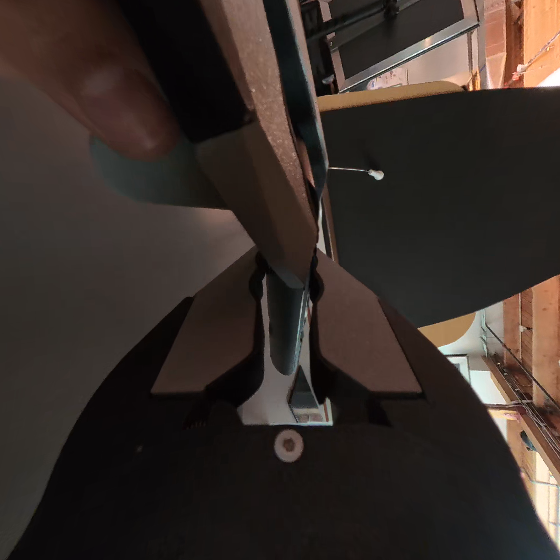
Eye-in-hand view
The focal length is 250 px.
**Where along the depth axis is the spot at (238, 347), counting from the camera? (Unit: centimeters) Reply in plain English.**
The spot at (238, 347) sits 7.6 cm from the camera.

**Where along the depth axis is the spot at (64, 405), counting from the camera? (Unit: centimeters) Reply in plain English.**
The spot at (64, 405) sits 13.6 cm from the camera.

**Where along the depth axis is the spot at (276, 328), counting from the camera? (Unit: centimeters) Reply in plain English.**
The spot at (276, 328) sits 14.8 cm from the camera.

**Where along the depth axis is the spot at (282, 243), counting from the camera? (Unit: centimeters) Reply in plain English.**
The spot at (282, 243) sits 7.5 cm from the camera.

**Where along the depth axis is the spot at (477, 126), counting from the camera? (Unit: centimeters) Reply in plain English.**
The spot at (477, 126) sits 30.1 cm from the camera.

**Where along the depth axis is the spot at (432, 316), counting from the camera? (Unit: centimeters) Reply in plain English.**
The spot at (432, 316) sits 34.9 cm from the camera.

